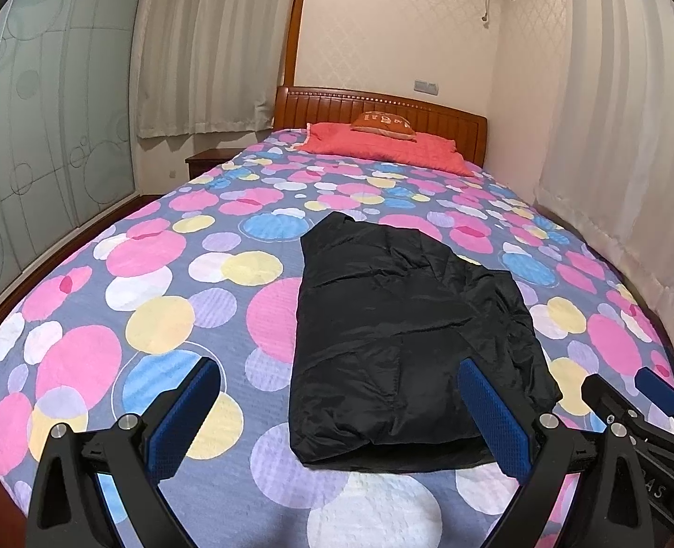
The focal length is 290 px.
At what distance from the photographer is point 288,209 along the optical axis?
0.709 m

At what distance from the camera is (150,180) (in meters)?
2.092

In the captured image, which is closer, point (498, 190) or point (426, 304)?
point (426, 304)

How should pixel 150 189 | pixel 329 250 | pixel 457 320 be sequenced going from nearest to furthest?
pixel 457 320 < pixel 329 250 < pixel 150 189

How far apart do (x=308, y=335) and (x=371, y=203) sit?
0.607 m

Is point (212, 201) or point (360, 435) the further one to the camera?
point (212, 201)

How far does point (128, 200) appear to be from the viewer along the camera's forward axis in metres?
2.003

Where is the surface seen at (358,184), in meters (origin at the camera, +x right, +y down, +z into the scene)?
(0.073, -0.310, 0.965)

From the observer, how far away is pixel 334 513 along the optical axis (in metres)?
0.172

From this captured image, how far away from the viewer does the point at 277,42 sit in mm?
1432

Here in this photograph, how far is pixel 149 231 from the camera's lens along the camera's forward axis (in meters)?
0.540

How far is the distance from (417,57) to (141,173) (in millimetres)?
2424

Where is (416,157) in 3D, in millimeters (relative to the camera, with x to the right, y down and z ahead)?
(416, -617, 1396)

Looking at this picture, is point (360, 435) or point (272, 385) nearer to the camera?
point (360, 435)

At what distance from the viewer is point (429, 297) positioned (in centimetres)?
28.3

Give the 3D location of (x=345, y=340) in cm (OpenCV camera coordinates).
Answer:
(0.7, 5.6, 24.3)

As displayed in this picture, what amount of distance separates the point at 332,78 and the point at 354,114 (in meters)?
0.316

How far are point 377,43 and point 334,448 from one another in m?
2.136

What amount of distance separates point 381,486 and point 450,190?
42.00 inches

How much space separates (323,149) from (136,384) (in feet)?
4.710

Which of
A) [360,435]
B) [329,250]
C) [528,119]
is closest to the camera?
[360,435]

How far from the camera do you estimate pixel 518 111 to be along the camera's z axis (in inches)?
47.41

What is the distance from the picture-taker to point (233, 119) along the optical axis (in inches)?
70.12
